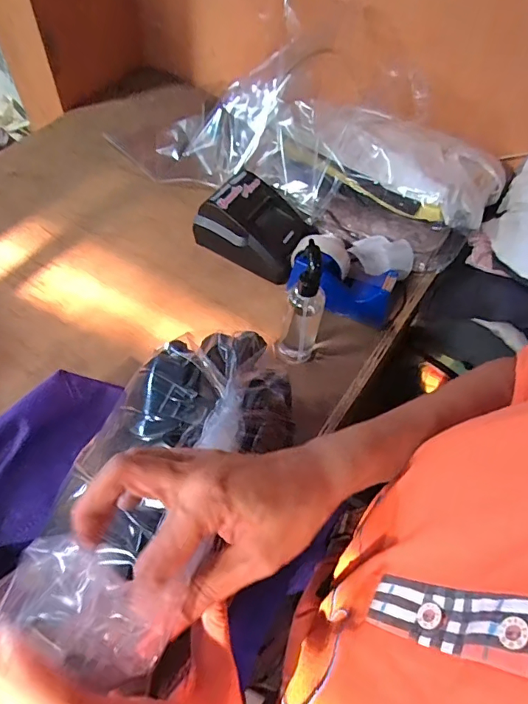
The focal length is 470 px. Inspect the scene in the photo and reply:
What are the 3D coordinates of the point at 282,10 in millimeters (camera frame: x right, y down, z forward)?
(35, -657, 902)

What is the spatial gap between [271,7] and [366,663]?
1.072 m

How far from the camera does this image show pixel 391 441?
11.48 inches

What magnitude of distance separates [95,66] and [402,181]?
0.694m

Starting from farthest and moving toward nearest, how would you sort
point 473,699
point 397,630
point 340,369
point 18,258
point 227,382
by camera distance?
point 18,258 → point 340,369 → point 227,382 → point 397,630 → point 473,699

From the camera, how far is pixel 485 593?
195mm

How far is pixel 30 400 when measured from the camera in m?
0.532

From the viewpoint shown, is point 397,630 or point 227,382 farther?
point 227,382

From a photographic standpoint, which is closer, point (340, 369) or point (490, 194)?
point (340, 369)

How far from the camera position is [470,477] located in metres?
0.229

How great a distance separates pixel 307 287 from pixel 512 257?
0.372m

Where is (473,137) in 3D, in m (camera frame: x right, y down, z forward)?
(0.444, -0.453, 0.991)

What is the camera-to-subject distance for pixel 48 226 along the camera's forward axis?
82.3cm

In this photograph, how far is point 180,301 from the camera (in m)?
0.742

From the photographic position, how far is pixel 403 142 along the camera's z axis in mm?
796

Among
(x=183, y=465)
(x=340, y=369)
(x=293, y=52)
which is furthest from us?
(x=293, y=52)

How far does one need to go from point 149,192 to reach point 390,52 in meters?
0.495

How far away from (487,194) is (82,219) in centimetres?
70.1

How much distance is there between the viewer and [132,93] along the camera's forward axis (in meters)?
1.024

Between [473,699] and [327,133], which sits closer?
[473,699]

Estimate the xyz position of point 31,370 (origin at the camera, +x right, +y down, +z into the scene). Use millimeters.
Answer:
(-329, 26, 662)

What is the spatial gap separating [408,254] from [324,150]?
239 mm

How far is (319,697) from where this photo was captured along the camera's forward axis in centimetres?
22.8
